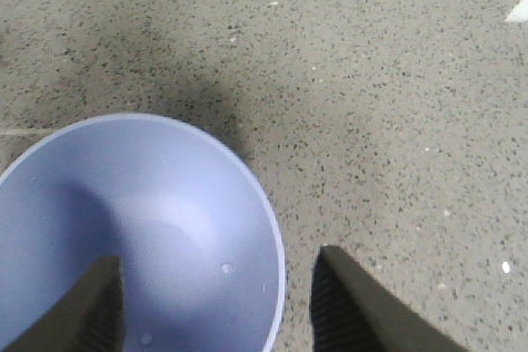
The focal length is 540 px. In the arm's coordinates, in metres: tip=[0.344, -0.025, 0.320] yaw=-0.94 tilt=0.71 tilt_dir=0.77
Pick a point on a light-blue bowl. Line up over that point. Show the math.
Light-blue bowl: pixel (142, 188)
Going straight down, the gripper lands at: (258, 313)
Gap right in the image ~ -0.061 m
Gap up in the image ~ 0.068 m
Image right, in the arm's axes = (cos(yaw), sin(yaw)) = (cos(-0.94), sin(-0.94)) = (0.590, -0.808)
Image up, in the arm's axes = (-sin(yaw), cos(yaw)) = (0.808, 0.590)
Move = gap right * image right + gap up * image up = -0.061 * (0.590, -0.808) + 0.068 * (0.808, 0.590) = (0.019, 0.089) m
New position = tip + move = (0.344, -0.025) + (0.019, 0.089) = (0.363, 0.064) m
Length of the move = sqrt(0.019**2 + 0.089**2) = 0.091 m
Lined up before moving (within 0.02 m)? 0.091 >= 0.02, so no
